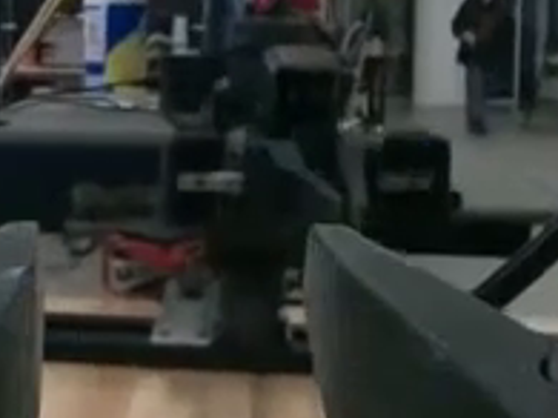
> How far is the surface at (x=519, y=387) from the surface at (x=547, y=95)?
Around 436.8 cm.
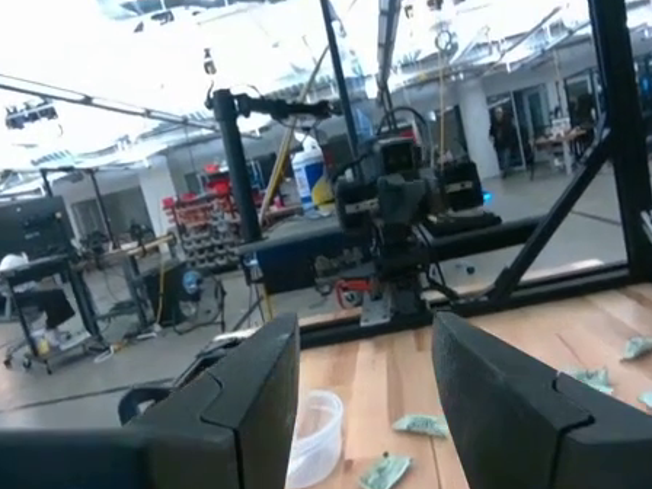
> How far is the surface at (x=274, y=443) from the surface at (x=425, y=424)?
Around 33.8 cm.
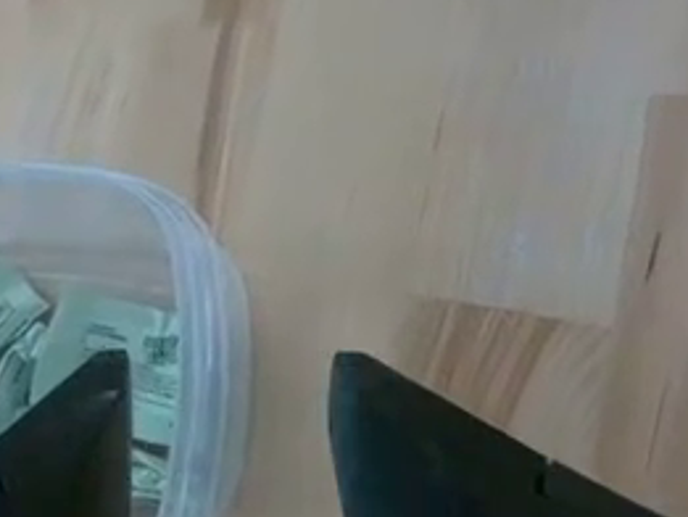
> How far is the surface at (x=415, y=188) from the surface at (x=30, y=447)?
Around 14.1 cm.
